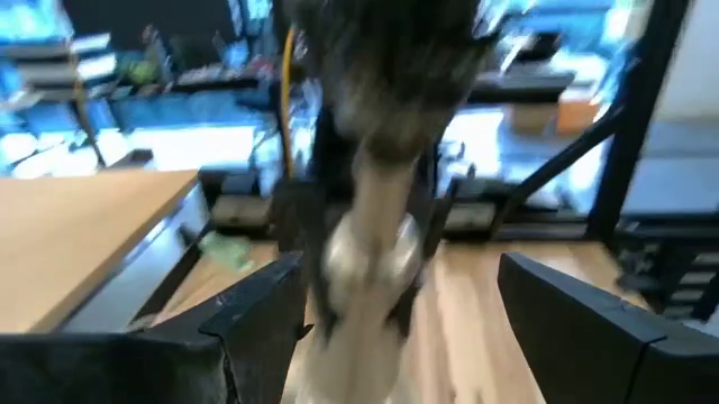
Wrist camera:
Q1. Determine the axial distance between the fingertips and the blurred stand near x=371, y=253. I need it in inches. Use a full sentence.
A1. Along the gripper's pointing direction, the blurred stand near x=371, y=253 lies ahead of the fingertips by 2.1 in.

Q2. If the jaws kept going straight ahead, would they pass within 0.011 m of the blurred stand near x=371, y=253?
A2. no

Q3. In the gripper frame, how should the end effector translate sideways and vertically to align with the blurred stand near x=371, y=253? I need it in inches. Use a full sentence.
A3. In gripper coordinates, pointing the fingers straight at the blurred stand near x=371, y=253 calls for a shift of 0.3 in to the left and 0.9 in down.

